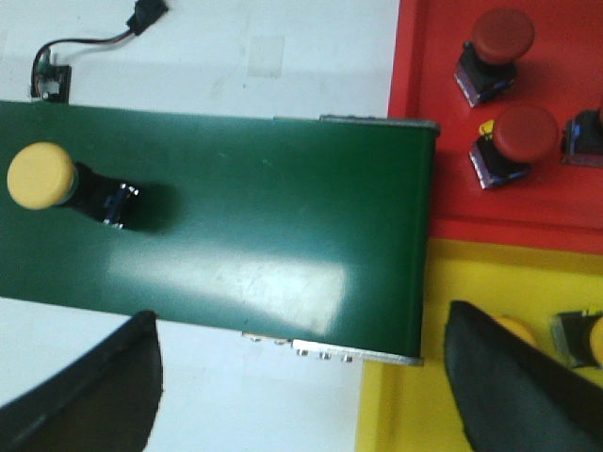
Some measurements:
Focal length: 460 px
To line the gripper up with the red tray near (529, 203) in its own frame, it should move 167 mm to the right and 43 mm down.
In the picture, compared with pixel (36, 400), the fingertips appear higher.
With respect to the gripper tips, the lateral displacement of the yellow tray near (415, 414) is 79 mm to the right.
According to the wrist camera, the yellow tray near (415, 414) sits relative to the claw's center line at 181 mm down.
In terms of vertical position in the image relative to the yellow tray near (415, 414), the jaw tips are further up.
